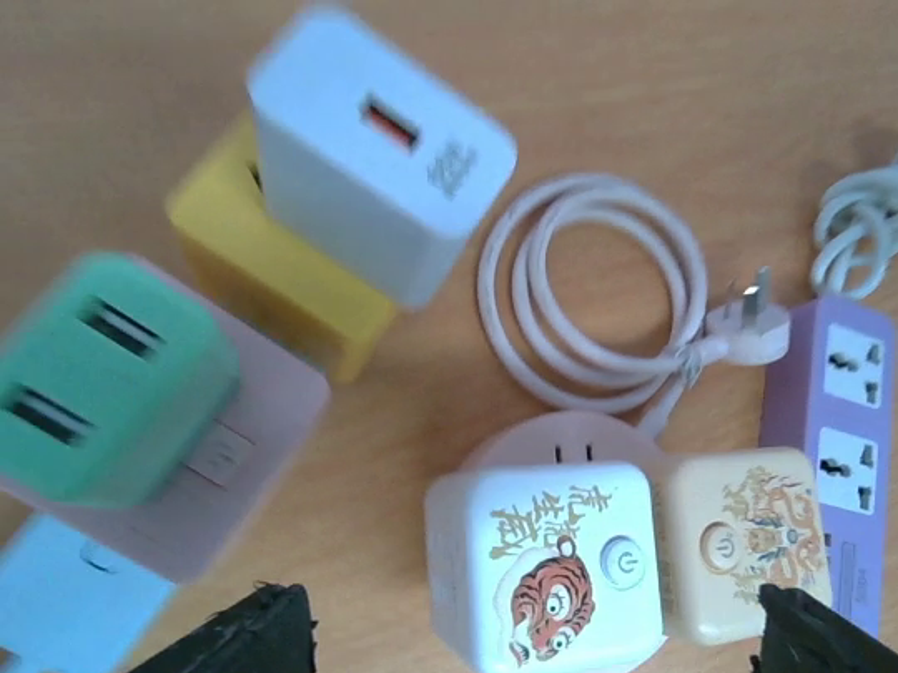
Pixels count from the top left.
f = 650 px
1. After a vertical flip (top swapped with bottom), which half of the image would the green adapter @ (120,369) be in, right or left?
left
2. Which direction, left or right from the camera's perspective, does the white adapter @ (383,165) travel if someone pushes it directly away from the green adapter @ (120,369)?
right
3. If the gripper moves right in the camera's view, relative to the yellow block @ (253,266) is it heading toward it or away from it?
away from it
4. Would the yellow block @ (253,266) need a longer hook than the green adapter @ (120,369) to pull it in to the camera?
yes
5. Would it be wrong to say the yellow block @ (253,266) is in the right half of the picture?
yes
